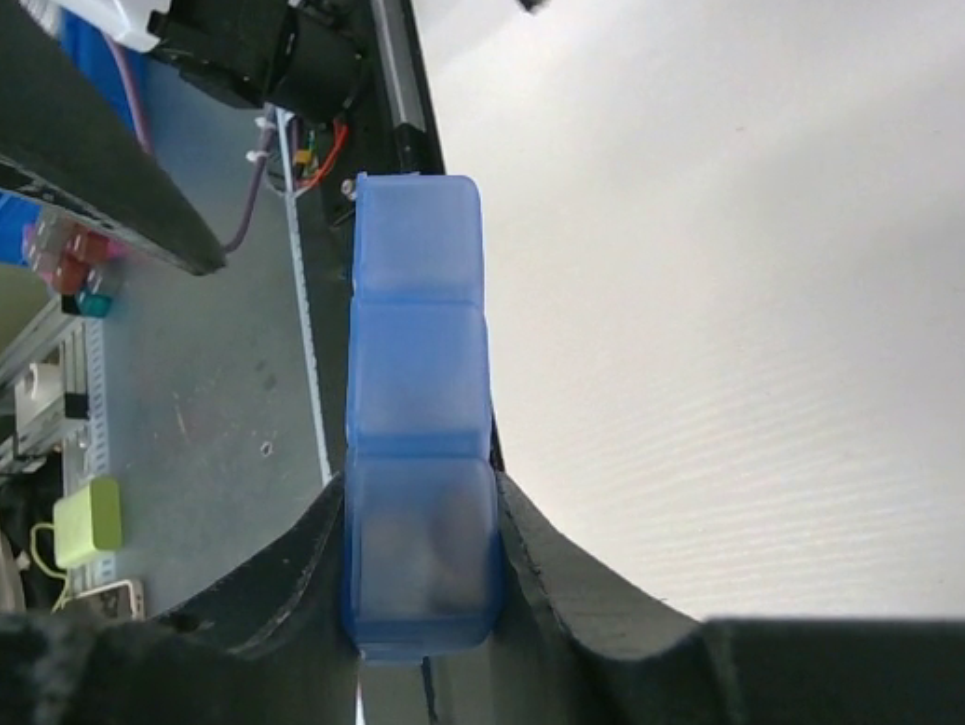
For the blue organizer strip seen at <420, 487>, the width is 1 inch.
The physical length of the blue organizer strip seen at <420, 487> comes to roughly 3 inches.
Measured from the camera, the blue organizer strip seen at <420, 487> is 4 inches away.
